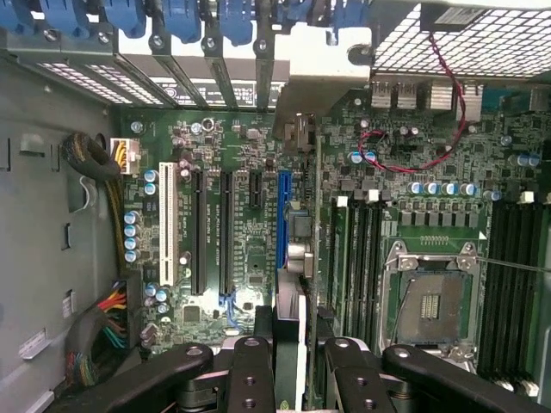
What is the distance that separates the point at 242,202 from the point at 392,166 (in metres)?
0.113

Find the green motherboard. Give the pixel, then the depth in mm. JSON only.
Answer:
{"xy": [249, 258], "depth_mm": 251}

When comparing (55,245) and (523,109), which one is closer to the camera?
(55,245)

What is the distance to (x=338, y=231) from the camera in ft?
0.783

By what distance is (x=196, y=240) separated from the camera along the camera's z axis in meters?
0.246

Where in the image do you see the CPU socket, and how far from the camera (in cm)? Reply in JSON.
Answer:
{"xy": [427, 306], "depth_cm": 26.1}

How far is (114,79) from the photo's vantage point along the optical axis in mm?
167

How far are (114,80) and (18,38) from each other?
4.5cm

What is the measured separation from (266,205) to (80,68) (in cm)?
14.1

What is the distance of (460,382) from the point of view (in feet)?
0.280

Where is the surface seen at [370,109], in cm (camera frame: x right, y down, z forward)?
(6.9, -7.3, 24.4)

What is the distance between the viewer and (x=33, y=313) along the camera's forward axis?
159 mm

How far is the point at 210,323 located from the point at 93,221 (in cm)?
11.1

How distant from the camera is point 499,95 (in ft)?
0.780

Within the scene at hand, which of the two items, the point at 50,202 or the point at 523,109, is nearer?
the point at 50,202

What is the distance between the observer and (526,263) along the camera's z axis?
259mm

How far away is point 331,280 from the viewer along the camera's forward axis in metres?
0.254

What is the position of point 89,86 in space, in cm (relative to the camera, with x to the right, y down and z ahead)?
(-9.9, -6.6, 17.9)

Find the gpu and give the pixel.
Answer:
(293, 301)

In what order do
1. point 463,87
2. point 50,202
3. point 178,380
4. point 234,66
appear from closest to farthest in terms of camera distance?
point 178,380 < point 234,66 < point 50,202 < point 463,87
